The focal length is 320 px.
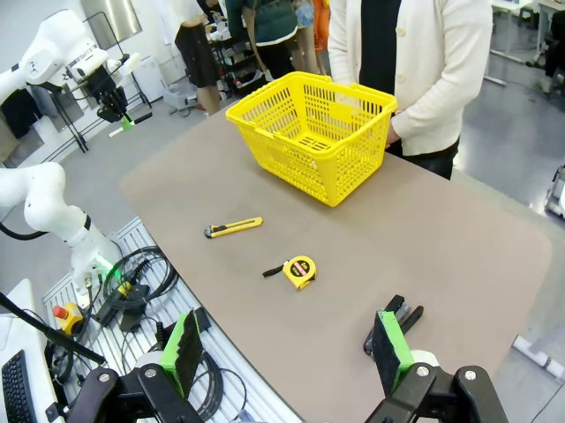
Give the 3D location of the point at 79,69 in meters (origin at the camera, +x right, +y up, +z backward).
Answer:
(-0.421, 0.309, -0.518)

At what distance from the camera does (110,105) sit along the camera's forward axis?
0.621m

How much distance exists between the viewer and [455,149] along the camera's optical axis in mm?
845

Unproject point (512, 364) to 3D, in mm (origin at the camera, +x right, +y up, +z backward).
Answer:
(1022, -652, -1052)

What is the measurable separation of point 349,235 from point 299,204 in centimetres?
15.2

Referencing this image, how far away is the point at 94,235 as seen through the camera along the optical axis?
876 mm

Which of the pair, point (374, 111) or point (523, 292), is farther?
point (374, 111)

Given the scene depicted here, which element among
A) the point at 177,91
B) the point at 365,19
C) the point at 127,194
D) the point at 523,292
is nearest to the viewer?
the point at 523,292

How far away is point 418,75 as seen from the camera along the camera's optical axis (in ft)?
2.238

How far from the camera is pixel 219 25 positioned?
278.2 centimetres

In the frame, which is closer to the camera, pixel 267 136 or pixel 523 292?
pixel 523 292

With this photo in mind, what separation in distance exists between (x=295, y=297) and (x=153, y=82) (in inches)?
160.90

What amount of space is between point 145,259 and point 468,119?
101.02 inches

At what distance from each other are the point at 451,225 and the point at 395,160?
0.241 m

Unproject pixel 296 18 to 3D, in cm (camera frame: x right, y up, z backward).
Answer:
(9.0, 134.1, -186.3)

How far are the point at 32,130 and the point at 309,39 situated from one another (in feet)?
11.174

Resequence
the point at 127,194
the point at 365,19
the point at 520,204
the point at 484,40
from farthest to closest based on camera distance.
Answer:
the point at 520,204
the point at 127,194
the point at 365,19
the point at 484,40

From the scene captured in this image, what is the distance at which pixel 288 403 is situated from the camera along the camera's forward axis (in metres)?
0.467

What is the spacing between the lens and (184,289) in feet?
2.790

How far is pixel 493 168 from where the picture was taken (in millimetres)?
1862

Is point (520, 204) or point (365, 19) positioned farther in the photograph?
point (520, 204)

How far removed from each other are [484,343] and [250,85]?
129.43 inches

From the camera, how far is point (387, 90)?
78.2cm
